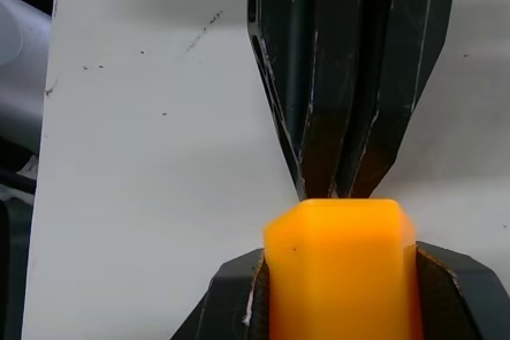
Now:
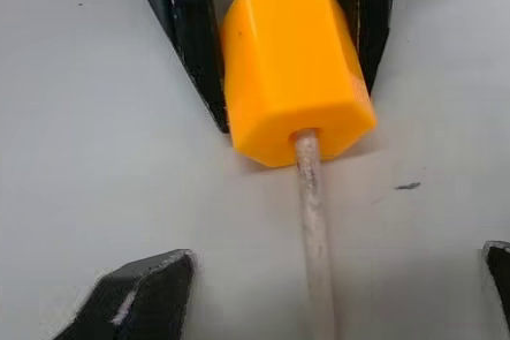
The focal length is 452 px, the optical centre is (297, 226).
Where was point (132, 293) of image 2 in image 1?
on the gripper
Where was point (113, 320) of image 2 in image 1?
on the gripper
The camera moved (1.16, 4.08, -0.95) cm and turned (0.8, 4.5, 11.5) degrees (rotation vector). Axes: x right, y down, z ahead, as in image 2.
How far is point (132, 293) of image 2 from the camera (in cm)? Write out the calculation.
In image 1: it moves with the camera, so can't triangulate
Depth ≈ 7.0 cm
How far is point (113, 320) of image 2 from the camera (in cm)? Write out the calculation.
In image 1: it moves with the camera, so can't triangulate
Depth ≈ 6.5 cm
